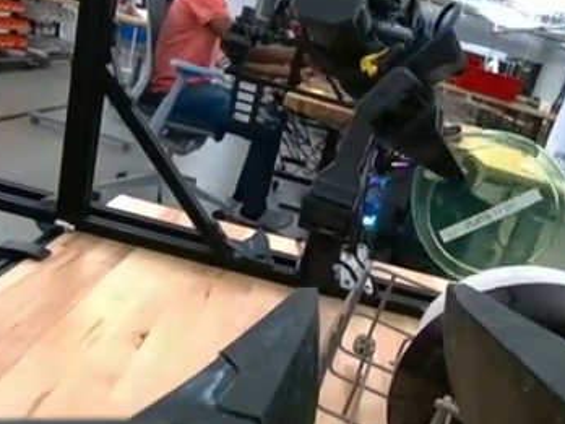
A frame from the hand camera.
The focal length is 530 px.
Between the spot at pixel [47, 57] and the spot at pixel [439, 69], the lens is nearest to the spot at pixel [439, 69].
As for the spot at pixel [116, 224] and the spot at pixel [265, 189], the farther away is the spot at pixel [265, 189].
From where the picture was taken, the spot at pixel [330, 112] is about 95 inches away.
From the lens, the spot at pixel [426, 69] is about 19 inches away.
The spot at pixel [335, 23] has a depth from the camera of 17 inches.
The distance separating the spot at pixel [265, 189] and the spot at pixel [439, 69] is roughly 92 inches.
